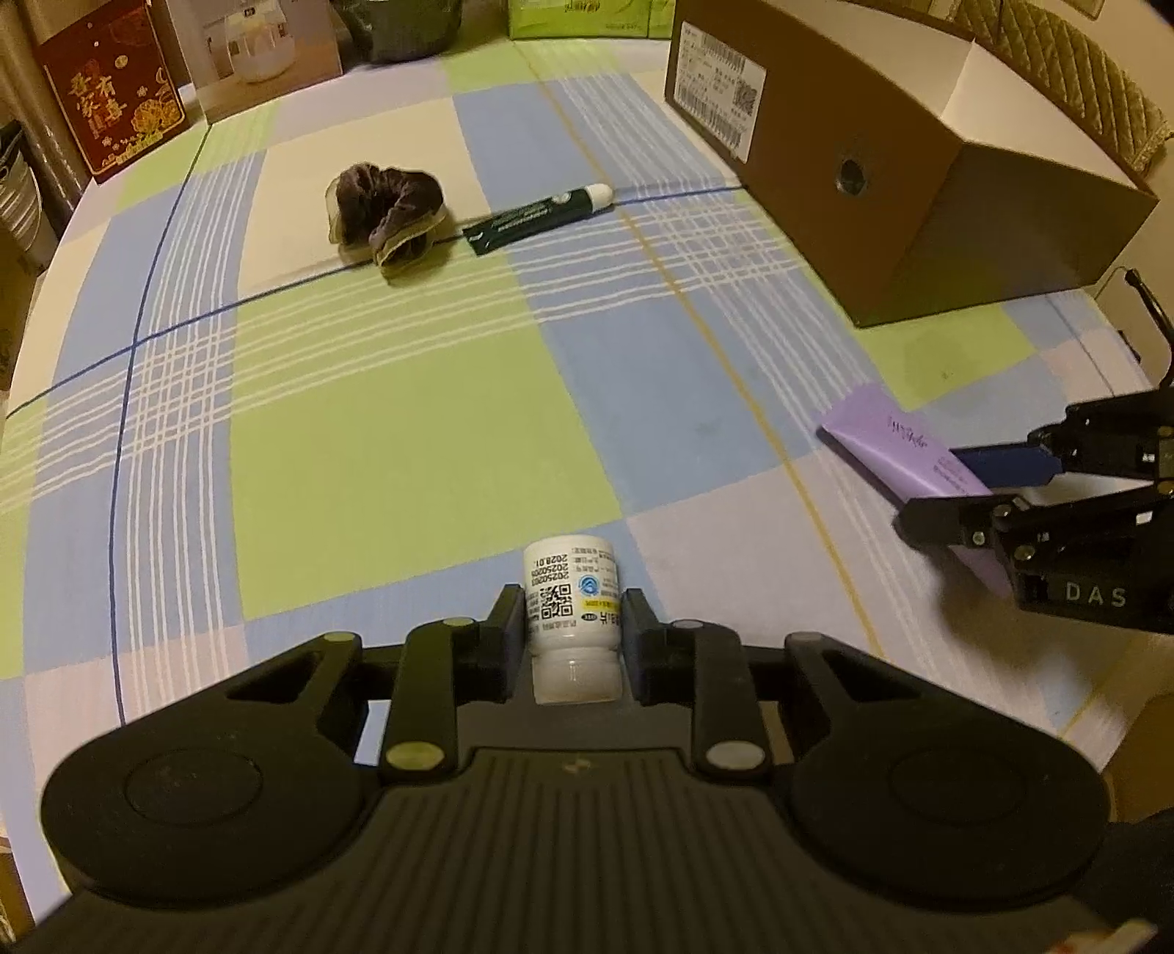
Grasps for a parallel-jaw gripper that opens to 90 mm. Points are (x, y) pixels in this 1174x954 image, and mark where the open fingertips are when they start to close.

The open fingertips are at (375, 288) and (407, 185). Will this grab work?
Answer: Yes

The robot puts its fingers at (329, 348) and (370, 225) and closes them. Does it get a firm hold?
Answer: No

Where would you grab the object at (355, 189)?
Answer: [[313, 257], [467, 208]]

